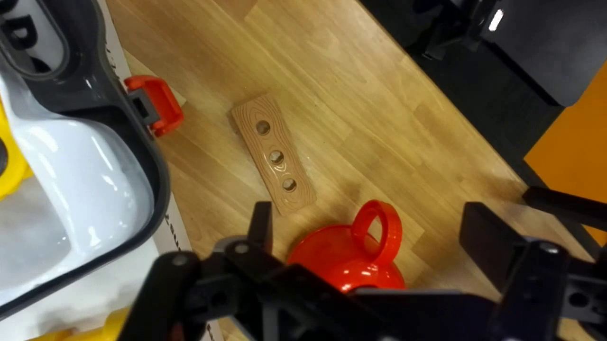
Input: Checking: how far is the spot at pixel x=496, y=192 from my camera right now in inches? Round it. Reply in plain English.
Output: It's about 16 in away.
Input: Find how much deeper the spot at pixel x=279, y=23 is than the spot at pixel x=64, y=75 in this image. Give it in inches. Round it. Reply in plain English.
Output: Something like 6 in.
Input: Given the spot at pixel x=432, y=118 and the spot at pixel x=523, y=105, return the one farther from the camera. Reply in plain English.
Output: The spot at pixel x=523, y=105, I'd say.
